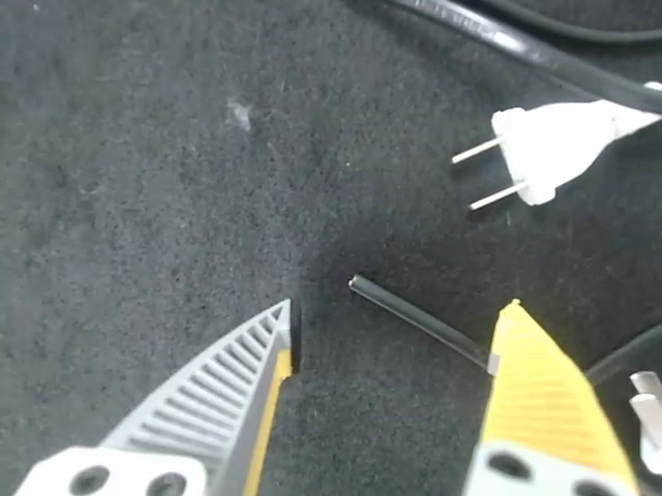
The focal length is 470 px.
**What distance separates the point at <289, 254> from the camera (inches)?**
5.1 in

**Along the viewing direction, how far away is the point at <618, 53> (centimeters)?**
11.7 cm

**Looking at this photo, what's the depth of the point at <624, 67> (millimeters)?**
117 mm

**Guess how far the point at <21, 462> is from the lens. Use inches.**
5.8 in

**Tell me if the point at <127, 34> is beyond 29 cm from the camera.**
no

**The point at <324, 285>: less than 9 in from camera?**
yes

